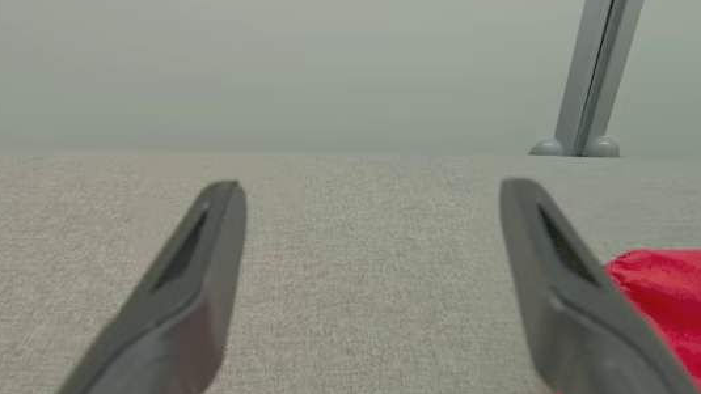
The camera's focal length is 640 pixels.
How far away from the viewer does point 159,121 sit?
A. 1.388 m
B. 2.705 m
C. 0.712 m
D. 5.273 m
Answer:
C
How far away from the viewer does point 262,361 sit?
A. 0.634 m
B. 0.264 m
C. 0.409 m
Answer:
B
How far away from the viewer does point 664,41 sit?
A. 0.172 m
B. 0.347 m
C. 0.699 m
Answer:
C
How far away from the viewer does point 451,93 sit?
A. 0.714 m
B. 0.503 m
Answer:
A
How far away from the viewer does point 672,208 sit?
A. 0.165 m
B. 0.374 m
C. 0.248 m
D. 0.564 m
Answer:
B
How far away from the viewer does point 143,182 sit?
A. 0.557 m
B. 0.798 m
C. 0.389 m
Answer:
C
